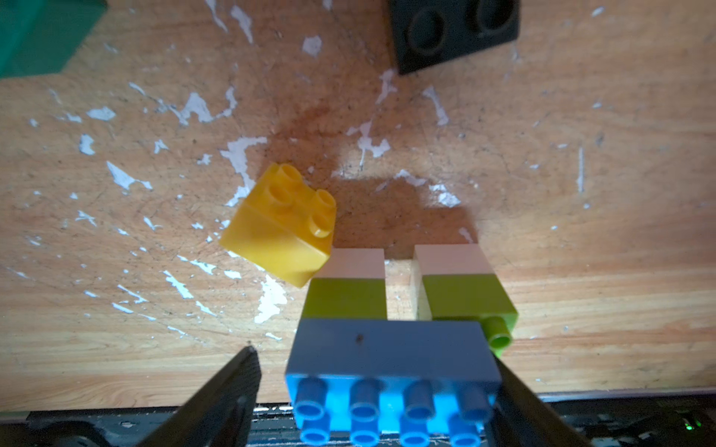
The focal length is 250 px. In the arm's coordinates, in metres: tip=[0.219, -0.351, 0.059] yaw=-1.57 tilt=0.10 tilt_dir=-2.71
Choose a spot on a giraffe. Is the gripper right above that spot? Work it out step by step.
Giraffe: at (399, 340)
Spot straight below the gripper: (362, 358)
Error right in the picture: about 0.012 m
Error up in the picture: about 0.019 m
Picture right, in the arm's axes = (cos(yaw), sin(yaw)) = (cos(-1.57), sin(-1.57)) = (0.001, -1.000)
Picture up, in the arm's axes = (-sin(yaw), cos(yaw)) = (1.000, 0.001)
Move = error right * picture right + error up * picture up = 0.012 * (0.001, -1.000) + 0.019 * (1.000, 0.001) = (0.019, -0.012) m
New position = tip + move = (0.219, -0.351) + (0.019, -0.012) = (0.238, -0.363) m
Distance to move = sqrt(0.019^2 + (-0.012)^2) = 0.022 m
Lined up (within 0.02 m)? 0.022 >= 0.02, so no
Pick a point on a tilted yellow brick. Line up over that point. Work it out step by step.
Tilted yellow brick: at (280, 228)
Spot straight below the gripper: (362, 358)
Error right in the picture: about -0.025 m
Error up in the picture: about 0.049 m
Picture right, in the arm's axes = (cos(yaw), sin(yaw)) = (cos(-1.57), sin(-1.57)) = (0.001, -1.000)
Picture up, in the arm's axes = (-sin(yaw), cos(yaw)) = (1.000, 0.001)
Move = error right * picture right + error up * picture up = -0.025 * (0.001, -1.000) + 0.049 * (1.000, 0.001) = (0.049, 0.025) m
New position = tip + move = (0.219, -0.351) + (0.049, 0.025) = (0.268, -0.326) m
Distance to move = sqrt(0.049^2 + 0.025^2) = 0.055 m
Lined up before moving (within 0.02 m)? 0.055 >= 0.02, so no
